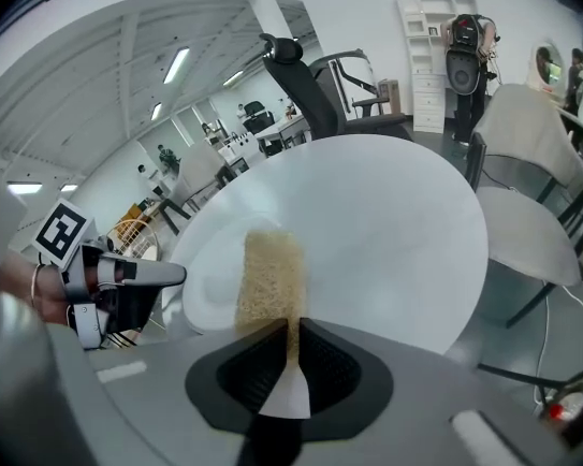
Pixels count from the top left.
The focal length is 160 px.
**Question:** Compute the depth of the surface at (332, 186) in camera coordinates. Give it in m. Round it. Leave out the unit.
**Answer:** 0.23

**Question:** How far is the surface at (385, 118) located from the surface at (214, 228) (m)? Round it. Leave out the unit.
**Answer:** 0.68

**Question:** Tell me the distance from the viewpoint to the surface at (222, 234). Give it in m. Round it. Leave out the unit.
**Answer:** 0.26

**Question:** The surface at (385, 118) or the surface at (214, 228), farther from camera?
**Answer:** surface at (385, 118)

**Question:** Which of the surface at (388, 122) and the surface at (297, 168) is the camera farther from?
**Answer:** surface at (388, 122)

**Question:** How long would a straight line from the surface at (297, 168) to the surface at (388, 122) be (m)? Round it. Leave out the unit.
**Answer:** 0.48

